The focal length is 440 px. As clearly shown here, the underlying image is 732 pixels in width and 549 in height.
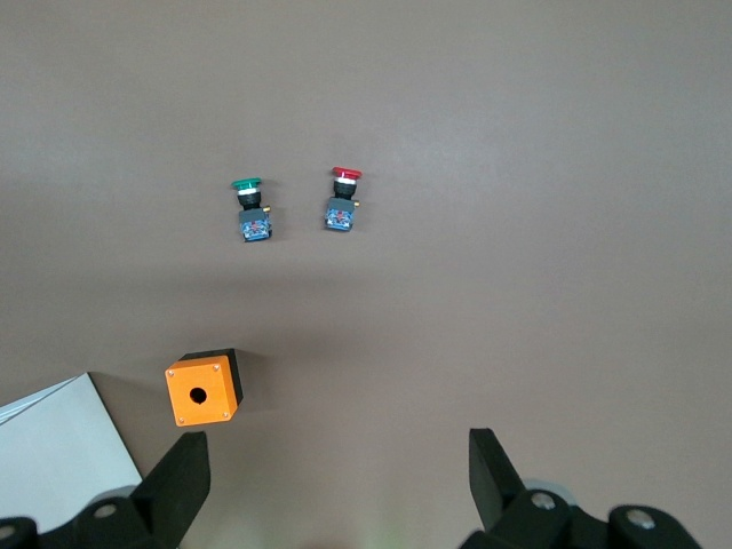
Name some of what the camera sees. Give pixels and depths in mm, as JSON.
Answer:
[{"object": "orange box", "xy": [204, 390], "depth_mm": 588}, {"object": "green button", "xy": [251, 206], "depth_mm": 574}, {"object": "red button", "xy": [342, 197], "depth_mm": 573}]

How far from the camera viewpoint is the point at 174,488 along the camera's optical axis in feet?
0.402

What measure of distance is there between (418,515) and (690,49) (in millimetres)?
742

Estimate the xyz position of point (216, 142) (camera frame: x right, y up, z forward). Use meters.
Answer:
(-0.198, 0.175, 0.576)

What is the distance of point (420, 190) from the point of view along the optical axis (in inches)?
23.14

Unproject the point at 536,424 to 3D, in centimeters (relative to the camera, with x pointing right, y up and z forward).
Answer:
(24.7, -21.8, 64.6)

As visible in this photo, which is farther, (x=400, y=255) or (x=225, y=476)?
(x=225, y=476)

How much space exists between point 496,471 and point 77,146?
65.7 centimetres

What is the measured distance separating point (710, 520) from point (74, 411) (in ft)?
3.059

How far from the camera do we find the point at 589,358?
0.629 meters

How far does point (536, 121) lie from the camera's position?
574 millimetres

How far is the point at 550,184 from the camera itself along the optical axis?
0.588 m

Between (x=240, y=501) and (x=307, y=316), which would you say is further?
(x=240, y=501)

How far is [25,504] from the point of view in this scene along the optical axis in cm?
45.5

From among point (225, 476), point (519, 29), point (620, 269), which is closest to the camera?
point (519, 29)

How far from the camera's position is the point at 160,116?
22.42 inches

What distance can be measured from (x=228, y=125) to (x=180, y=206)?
0.125 meters

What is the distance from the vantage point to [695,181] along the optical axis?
58.8 centimetres
